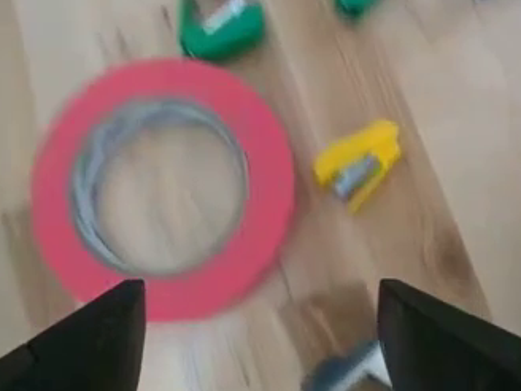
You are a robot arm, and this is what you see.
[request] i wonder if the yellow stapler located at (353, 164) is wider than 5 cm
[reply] No
